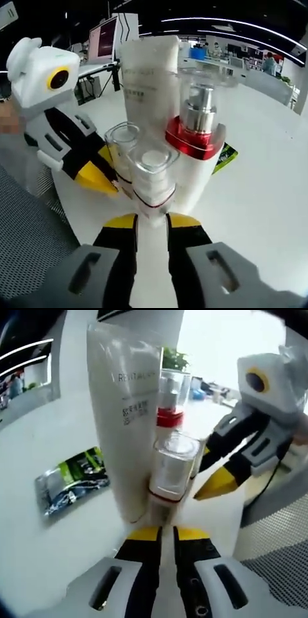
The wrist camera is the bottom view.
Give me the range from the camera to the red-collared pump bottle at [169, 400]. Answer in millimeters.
Roughly 102 mm from the viewpoint.
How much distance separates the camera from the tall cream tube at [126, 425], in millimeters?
Estimated at 66 mm.
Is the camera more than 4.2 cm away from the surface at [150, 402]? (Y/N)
Y
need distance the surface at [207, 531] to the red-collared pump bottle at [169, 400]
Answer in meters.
My estimate is 0.163 m.
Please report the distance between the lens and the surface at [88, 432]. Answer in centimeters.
It's 33.6 cm away.
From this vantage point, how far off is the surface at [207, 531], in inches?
I'd estimate 6.1 in.
